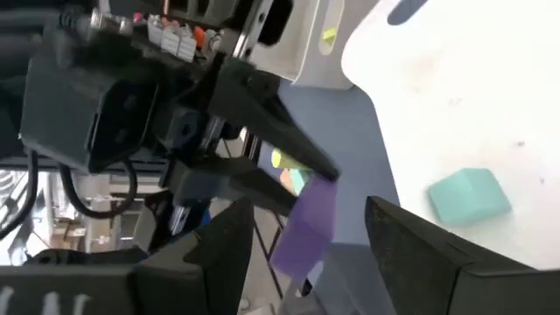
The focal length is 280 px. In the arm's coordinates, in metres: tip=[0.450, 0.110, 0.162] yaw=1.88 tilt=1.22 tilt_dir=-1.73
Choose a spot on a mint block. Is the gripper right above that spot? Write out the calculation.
Mint block: at (469, 194)
Going straight down, the gripper lands at: (540, 197)
Offset right in the image ~ -0.021 m
Offset up in the image ~ 0.001 m
Image right, in the arm's axes = (cos(yaw), sin(yaw)) = (cos(1.88), sin(1.88)) = (-0.304, 0.953)
Image up, in the arm's axes = (-sin(yaw), cos(yaw)) = (-0.953, -0.304)
Move = offset right * image right + offset up * image up = -0.021 * (-0.304, 0.953) + 0.001 * (-0.953, -0.304) = (0.005, -0.020) m
Goal = tip + move = (0.450, 0.110) + (0.005, -0.020) = (0.455, 0.090) m
Distance to move = sqrt(0.005**2 + (-0.020)**2) = 0.021 m
Lined up (within 0.02 m)? 0.021 >= 0.02, so no
